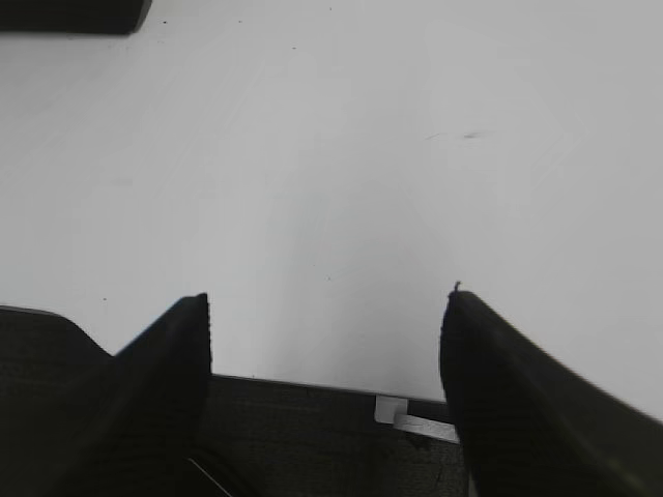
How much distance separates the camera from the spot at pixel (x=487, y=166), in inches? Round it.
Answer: about 13 in
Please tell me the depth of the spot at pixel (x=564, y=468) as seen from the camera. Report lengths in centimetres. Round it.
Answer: about 7 cm
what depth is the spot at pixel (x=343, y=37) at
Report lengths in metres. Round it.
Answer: about 0.37 m
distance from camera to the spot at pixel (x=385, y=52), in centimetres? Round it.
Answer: about 37 cm
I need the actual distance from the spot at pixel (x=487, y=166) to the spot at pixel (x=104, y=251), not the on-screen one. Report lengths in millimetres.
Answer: about 250 mm
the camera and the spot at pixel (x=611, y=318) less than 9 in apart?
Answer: nope
